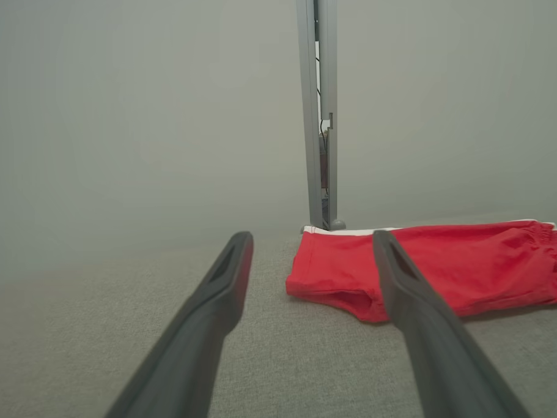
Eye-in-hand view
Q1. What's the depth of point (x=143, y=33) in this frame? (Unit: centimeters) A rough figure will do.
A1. 56 cm.

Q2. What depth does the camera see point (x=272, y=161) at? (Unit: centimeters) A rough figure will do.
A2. 66 cm.

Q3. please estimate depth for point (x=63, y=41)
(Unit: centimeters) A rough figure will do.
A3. 56 cm.

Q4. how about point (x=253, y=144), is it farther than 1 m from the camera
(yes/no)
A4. No.

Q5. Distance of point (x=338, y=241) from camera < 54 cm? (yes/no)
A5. Yes.

